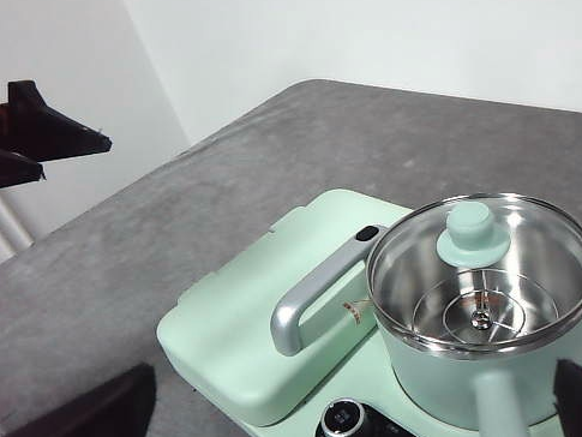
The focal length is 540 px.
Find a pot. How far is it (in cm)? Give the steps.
Pixel: (481, 281)
Edge pixels: (416, 404), (566, 214)
Size in pixels = √((566 − 416)² + (404 − 214)²) = 242 px
Physical size ≈ 17.3 cm
Depth = focal length × physical size ÷ size in pixels = 540 × 17.3 ÷ 242 = 38.6 cm
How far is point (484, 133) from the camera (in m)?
0.786
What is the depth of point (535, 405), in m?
0.355
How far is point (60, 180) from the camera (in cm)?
145.0
